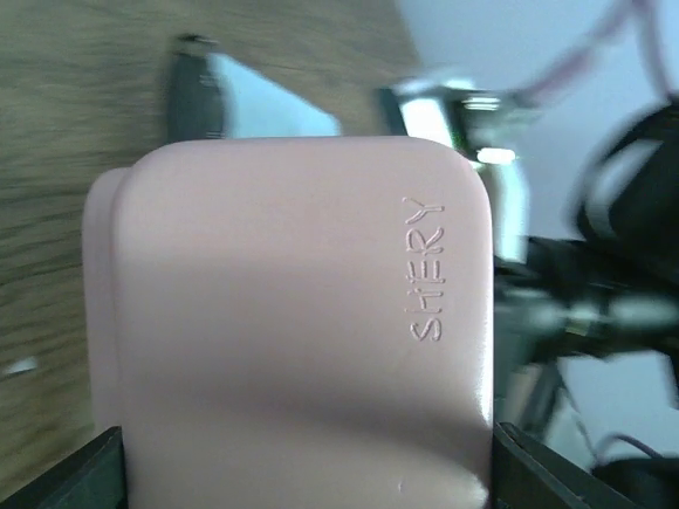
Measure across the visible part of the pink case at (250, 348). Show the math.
Physical size ≈ 7.2 cm
Edge pixels: (89, 348), (491, 348)
Size in the image = 491 - 89 = 402 px
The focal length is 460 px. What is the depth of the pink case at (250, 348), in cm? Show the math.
Depth = focal length · physical size / size in the image = 460 · 7.2 / 402 = 8.2 cm
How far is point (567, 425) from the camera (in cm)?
63.1
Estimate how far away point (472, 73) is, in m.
0.61
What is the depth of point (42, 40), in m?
0.22
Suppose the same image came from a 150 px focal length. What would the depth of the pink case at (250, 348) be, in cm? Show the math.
Depth = focal length · physical size / size in the image = 150 · 7.2 / 402 = 2.7 cm
